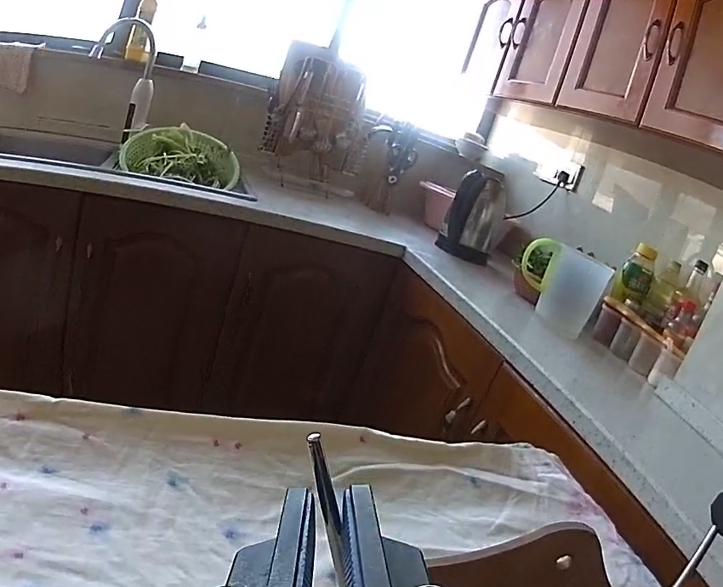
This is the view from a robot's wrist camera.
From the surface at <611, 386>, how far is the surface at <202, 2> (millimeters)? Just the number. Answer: 1594
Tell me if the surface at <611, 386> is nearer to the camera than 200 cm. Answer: Yes
